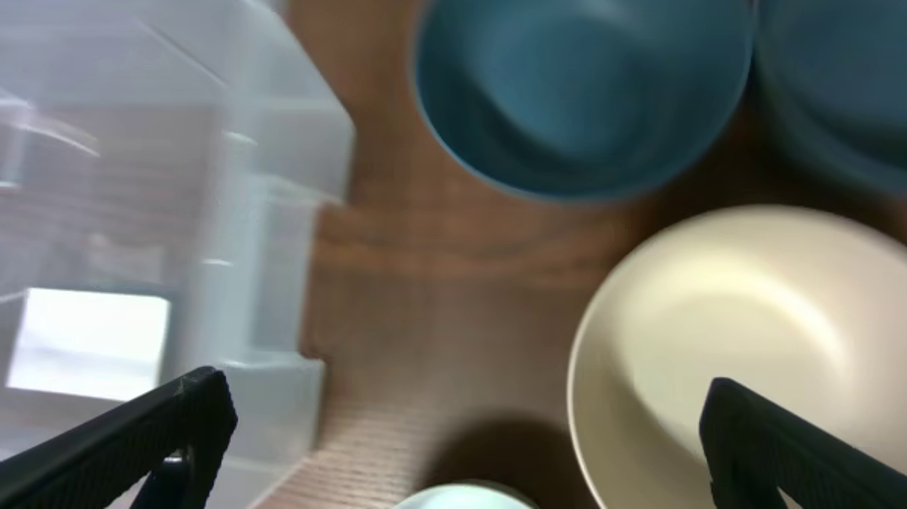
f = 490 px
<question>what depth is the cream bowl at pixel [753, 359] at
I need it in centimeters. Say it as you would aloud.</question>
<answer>twenty-six centimetres</answer>
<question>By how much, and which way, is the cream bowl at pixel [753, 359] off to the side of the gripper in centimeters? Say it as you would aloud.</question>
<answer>right by sixteen centimetres</answer>
